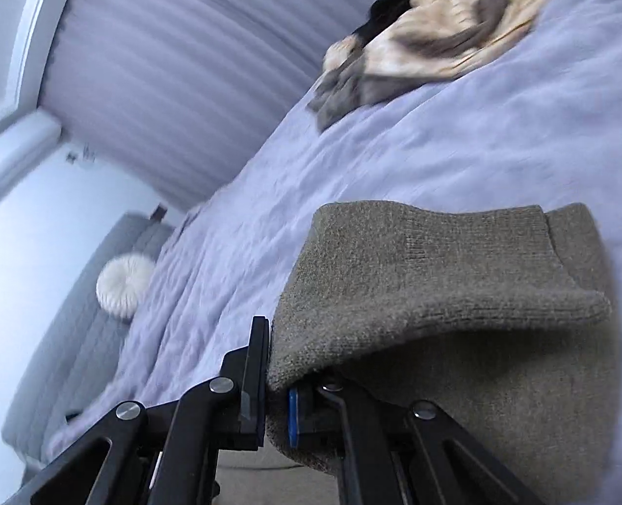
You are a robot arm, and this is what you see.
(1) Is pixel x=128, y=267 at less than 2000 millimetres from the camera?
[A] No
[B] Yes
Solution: B
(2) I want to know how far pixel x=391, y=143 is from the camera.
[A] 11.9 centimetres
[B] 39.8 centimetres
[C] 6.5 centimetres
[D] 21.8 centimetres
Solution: B
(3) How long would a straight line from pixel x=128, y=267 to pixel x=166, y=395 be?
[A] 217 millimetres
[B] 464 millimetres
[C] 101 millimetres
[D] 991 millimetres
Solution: D
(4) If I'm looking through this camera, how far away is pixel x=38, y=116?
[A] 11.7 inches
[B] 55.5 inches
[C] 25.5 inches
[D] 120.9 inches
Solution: B
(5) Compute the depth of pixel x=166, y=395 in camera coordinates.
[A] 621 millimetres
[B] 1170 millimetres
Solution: A
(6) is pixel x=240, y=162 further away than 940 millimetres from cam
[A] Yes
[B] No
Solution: A
